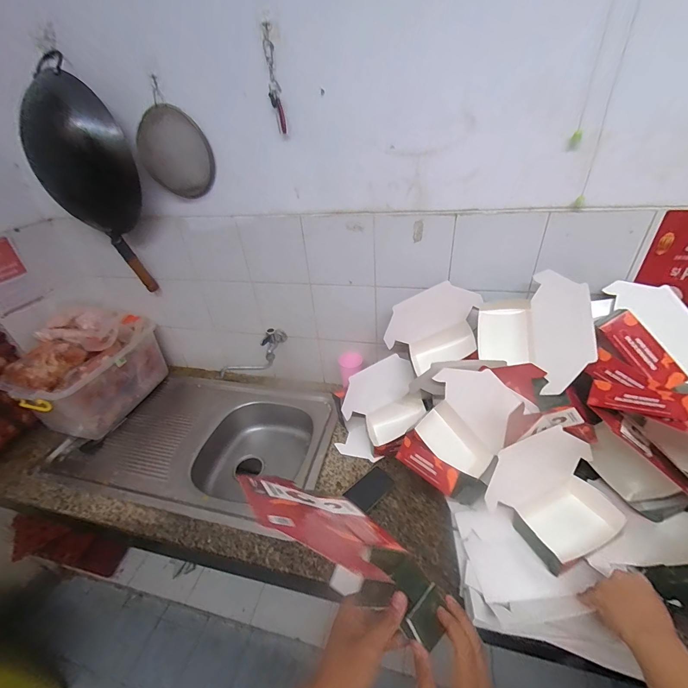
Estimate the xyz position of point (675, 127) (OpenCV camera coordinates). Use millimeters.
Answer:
(627, -409, 616)

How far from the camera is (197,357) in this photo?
1.368 m

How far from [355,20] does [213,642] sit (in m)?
2.085

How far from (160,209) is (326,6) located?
2.163 ft

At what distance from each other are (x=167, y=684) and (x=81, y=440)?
41.46 inches

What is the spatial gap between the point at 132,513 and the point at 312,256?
866mm

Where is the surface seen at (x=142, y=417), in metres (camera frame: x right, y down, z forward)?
(-0.752, 0.273, 1.212)

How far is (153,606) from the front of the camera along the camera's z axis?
4.759 feet

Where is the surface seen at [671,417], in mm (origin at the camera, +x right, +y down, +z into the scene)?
(675, 151, 670)

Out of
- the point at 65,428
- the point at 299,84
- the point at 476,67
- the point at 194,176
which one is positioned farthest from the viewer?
the point at 65,428

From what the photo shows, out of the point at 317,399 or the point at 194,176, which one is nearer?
the point at 194,176

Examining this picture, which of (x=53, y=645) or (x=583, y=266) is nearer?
(x=583, y=266)

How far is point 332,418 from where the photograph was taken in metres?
1.095

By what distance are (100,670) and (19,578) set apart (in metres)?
0.524

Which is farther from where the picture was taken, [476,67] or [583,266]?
[583,266]

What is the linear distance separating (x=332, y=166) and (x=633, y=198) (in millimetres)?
666

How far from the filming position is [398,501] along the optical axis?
0.841m

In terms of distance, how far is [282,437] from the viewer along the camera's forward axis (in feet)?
4.084

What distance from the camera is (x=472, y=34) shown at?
0.606 meters

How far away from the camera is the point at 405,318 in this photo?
3.072 feet

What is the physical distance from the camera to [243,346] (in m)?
1.282

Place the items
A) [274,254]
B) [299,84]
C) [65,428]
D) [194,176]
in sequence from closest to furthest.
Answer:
[299,84], [194,176], [274,254], [65,428]

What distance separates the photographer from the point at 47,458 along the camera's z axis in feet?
3.528
